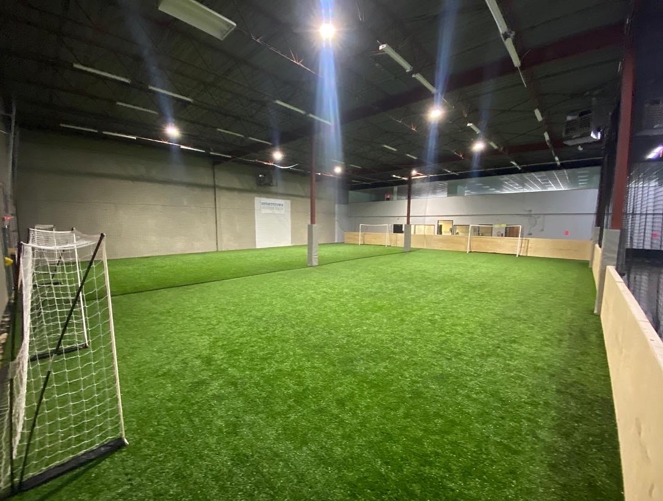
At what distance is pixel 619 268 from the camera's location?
6.03m

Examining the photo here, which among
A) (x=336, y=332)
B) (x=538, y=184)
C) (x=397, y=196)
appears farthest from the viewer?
(x=397, y=196)

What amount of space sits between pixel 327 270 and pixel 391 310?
4.26 m

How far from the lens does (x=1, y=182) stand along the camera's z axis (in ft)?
20.1

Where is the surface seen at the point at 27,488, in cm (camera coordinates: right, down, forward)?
(-166, 130, 149)

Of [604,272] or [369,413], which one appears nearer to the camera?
[369,413]

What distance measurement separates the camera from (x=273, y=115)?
8.70m

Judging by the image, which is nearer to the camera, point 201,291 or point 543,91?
point 201,291

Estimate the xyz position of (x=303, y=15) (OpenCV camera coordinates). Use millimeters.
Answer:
(-457, -3864, 4492)

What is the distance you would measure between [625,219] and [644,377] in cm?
843

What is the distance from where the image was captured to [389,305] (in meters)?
4.82

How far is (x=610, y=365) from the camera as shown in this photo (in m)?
2.68

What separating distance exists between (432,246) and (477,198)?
425cm

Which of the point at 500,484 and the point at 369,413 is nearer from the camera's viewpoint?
the point at 500,484

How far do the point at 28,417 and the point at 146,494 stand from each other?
1444mm

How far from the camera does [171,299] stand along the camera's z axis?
522 cm

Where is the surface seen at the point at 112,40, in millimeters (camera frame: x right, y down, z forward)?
(-4164, -3990, 5191)

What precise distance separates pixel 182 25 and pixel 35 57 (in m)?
3.32

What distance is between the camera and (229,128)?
32.7ft

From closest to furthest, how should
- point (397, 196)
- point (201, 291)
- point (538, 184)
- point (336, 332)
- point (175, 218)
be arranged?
point (336, 332)
point (201, 291)
point (175, 218)
point (538, 184)
point (397, 196)

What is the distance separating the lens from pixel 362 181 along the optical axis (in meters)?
20.3

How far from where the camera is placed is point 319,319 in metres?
4.12

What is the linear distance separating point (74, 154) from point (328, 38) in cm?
1098
